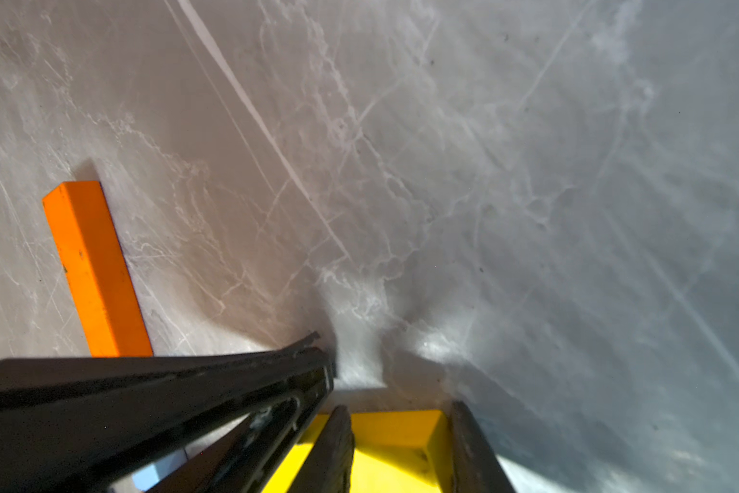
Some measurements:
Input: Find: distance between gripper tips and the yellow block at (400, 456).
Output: 0.8cm
